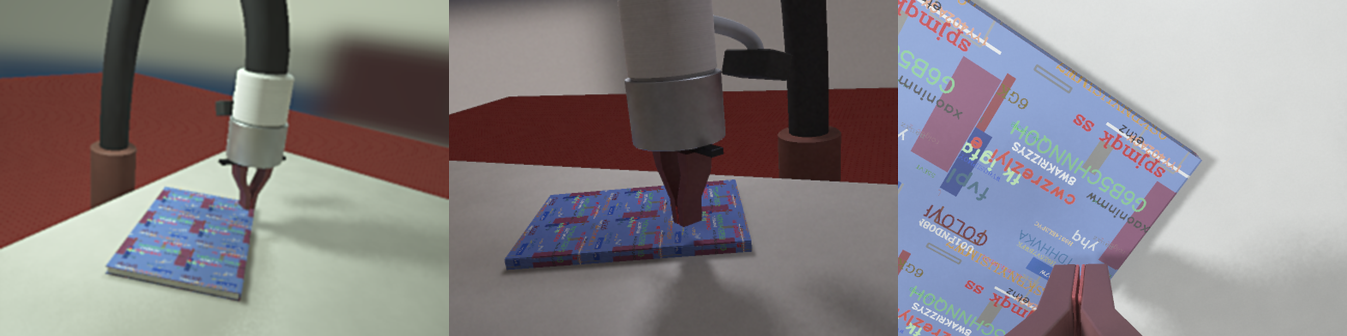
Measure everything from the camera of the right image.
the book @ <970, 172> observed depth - 13.8 centimeters
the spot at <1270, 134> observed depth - 15.1 centimeters
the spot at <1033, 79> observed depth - 13.0 centimeters
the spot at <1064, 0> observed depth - 13.4 centimeters
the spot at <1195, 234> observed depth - 16.2 centimeters
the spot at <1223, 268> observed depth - 16.8 centimeters
